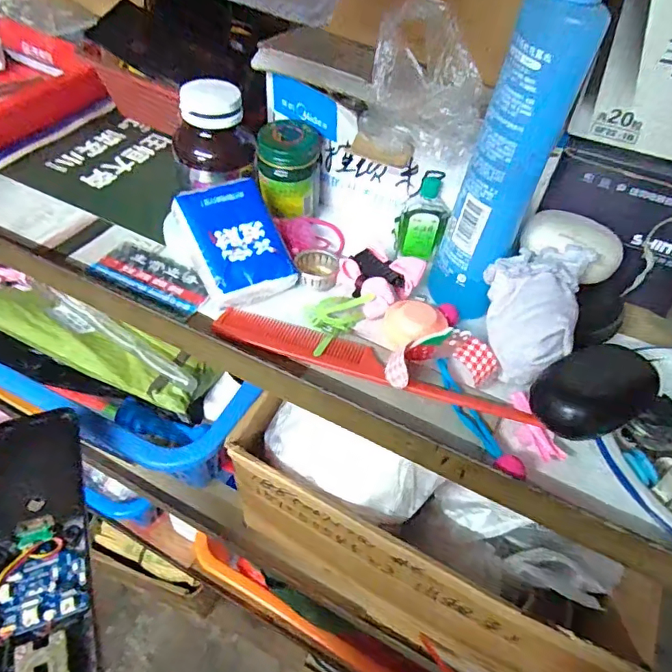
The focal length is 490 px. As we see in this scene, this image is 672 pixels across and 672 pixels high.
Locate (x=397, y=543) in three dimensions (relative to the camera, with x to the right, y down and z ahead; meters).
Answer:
(0.052, 0.177, 0.419)

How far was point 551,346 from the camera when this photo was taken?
0.253m

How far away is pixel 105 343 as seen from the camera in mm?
589

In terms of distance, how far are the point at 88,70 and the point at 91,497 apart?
657 millimetres

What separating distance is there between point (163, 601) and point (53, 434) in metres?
1.049

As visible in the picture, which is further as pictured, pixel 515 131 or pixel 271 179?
pixel 271 179

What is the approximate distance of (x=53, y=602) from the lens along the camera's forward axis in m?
0.363

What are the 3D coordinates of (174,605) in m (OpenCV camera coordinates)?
(-0.427, 0.713, 1.303)

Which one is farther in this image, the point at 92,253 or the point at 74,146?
the point at 74,146

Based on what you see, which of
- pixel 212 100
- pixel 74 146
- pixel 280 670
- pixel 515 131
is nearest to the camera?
pixel 515 131

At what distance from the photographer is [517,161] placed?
0.802 feet

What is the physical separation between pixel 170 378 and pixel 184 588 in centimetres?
78.6

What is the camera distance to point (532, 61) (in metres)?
0.215

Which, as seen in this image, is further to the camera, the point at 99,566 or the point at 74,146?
the point at 99,566

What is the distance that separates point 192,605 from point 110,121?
4.014 ft

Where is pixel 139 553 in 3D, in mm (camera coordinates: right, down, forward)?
(-435, 483, 1091)

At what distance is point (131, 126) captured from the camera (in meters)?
0.457

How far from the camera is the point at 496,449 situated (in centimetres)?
24.2

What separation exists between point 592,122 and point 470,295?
0.404 ft

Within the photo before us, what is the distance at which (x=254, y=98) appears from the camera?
405 mm

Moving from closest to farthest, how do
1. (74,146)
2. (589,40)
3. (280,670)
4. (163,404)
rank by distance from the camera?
1. (589,40)
2. (74,146)
3. (163,404)
4. (280,670)

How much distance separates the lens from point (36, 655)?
1.099 feet

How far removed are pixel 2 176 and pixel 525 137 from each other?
1.297 feet
